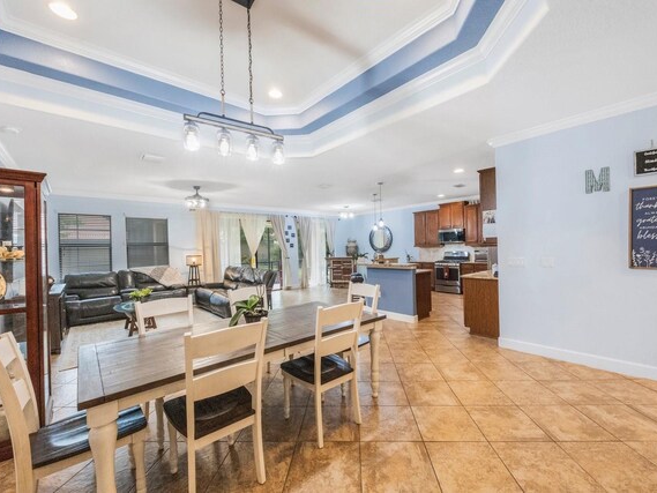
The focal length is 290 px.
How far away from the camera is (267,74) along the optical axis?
2.75m

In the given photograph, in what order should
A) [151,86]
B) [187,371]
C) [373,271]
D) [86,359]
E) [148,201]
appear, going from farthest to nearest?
[148,201] → [373,271] → [151,86] → [86,359] → [187,371]

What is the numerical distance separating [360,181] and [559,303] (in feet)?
11.9

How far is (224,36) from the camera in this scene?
2268mm

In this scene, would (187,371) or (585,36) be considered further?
(585,36)

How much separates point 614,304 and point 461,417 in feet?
6.73

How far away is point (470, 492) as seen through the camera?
5.07 feet

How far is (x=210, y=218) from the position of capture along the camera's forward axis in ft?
26.0

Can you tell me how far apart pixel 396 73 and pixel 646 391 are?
11.5ft

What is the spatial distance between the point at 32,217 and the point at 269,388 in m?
2.31

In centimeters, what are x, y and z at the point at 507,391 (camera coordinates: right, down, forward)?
(161, 131, 254)

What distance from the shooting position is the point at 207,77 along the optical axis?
2.84 metres

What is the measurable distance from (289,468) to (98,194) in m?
7.13

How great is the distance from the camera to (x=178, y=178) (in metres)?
5.18

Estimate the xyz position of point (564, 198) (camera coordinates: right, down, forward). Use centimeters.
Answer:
(257, -53, 305)

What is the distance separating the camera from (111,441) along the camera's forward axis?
1.32 meters

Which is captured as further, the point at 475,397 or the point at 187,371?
the point at 475,397

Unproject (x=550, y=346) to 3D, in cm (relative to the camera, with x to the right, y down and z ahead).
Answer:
(252, 114, 319)

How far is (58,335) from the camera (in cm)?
401

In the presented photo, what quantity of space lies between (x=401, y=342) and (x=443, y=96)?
3.02 meters

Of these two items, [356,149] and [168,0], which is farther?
[356,149]

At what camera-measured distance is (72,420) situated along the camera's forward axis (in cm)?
159

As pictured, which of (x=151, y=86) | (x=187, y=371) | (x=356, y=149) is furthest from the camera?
(x=356, y=149)
